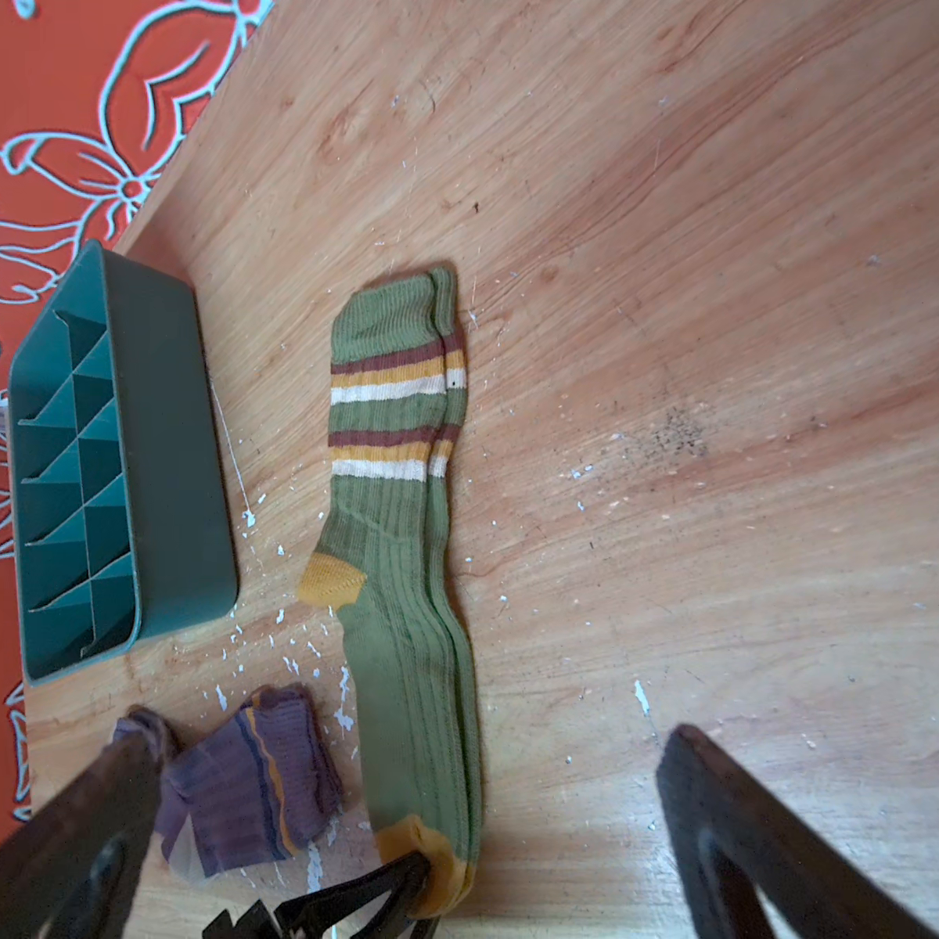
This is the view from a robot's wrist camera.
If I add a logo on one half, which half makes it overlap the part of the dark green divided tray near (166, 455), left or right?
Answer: left
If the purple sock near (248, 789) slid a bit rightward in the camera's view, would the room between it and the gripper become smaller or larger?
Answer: smaller
